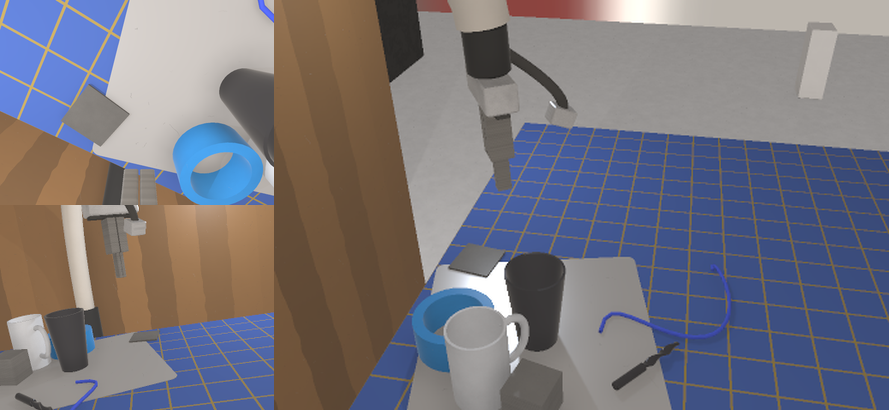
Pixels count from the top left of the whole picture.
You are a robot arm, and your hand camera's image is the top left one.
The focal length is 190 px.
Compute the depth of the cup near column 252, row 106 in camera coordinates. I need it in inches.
The camera is 6.6 in from the cup near column 252, row 106.
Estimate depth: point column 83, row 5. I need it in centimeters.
It's roughly 20.9 cm from the lens.
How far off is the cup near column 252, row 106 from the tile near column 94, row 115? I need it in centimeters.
It's about 17.9 cm.
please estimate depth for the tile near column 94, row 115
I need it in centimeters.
25.5 cm.
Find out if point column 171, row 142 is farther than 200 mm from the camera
Yep
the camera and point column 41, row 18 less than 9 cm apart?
Nope
